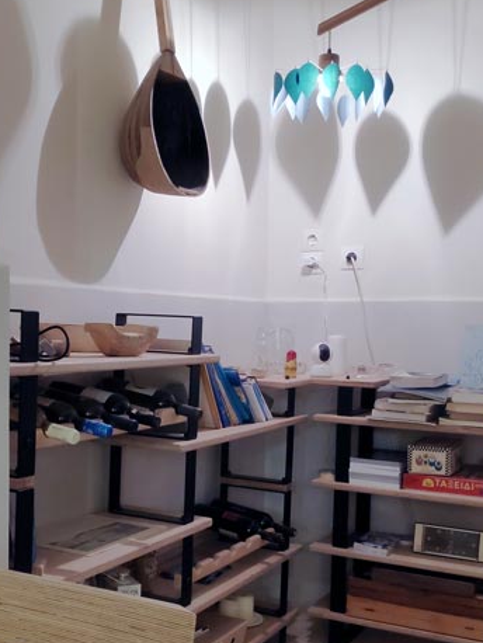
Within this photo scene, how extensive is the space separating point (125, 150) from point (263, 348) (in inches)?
49.1

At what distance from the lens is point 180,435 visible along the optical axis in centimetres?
262

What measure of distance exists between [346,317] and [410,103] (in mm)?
870

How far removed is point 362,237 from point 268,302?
1.58 feet

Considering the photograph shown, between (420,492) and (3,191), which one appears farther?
(420,492)

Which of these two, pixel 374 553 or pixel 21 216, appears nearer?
pixel 21 216

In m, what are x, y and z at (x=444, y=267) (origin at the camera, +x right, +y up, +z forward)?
(0.79, 0.20, 3.55)

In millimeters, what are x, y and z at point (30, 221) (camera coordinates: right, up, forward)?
(-584, 276, 2423)

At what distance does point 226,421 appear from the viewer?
2.95m

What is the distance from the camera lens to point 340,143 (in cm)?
373

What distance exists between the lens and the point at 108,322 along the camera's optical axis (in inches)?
109

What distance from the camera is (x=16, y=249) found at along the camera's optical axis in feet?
7.79

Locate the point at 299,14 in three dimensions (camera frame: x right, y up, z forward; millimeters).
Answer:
(230, 1252, 3803)

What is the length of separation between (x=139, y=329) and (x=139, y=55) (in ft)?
3.41

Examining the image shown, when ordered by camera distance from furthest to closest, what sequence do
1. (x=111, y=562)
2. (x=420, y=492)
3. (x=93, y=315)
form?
(x=420, y=492), (x=93, y=315), (x=111, y=562)

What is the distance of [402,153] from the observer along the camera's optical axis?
3.62m

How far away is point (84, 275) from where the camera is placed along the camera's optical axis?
104 inches

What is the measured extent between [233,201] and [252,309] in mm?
462

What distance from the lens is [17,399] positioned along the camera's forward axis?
198 centimetres

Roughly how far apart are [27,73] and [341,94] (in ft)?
4.97

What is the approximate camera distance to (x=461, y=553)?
10.5ft

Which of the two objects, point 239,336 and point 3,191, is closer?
point 3,191

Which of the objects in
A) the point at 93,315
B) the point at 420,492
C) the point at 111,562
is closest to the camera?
the point at 111,562
